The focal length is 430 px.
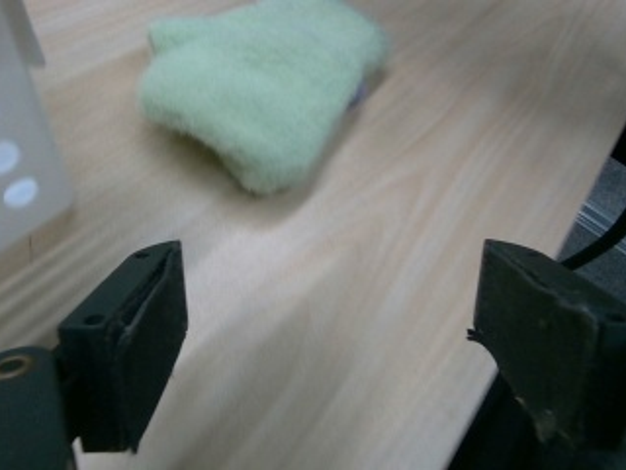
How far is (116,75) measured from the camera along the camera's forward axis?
0.556 feet

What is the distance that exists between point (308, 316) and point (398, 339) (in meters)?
0.031

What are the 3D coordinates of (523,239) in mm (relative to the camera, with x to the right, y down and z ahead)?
(85, 2, 173)

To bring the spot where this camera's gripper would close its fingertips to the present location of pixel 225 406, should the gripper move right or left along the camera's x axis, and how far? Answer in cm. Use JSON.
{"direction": "left", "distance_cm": 3.0}

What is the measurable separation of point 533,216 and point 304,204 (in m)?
0.099

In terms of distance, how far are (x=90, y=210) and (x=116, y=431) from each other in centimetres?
9.2

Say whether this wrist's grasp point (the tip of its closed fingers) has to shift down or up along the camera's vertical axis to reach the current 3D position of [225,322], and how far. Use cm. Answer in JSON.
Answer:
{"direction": "down", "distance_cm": 1.9}

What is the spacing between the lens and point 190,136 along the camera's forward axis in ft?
0.533

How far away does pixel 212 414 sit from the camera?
4.59 inches

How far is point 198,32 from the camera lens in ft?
0.549

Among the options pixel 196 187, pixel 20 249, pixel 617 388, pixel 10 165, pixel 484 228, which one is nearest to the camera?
pixel 617 388

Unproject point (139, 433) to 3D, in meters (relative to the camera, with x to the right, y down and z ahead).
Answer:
(-0.029, 0.033, 0.070)

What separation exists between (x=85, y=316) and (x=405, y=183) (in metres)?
0.137

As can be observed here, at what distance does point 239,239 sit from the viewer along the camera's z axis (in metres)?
0.145

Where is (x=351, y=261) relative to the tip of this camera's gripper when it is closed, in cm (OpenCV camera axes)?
(0.7, 0.2, 3.7)

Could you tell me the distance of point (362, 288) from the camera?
5.77 inches

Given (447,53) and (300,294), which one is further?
(447,53)

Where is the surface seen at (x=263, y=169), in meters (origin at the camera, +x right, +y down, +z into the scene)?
(-0.017, -0.022, 0.144)

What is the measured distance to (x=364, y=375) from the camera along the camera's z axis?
0.433ft

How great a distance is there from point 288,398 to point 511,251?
7.4 cm

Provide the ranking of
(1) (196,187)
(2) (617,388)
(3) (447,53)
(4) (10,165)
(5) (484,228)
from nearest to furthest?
(2) (617,388)
(4) (10,165)
(1) (196,187)
(5) (484,228)
(3) (447,53)

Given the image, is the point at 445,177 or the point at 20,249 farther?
the point at 445,177

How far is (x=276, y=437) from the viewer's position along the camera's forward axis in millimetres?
117

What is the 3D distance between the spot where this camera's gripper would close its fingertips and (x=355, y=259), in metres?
0.039

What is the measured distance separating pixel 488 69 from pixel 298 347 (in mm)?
183

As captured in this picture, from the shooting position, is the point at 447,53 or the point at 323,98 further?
the point at 447,53

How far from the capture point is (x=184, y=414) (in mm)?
115
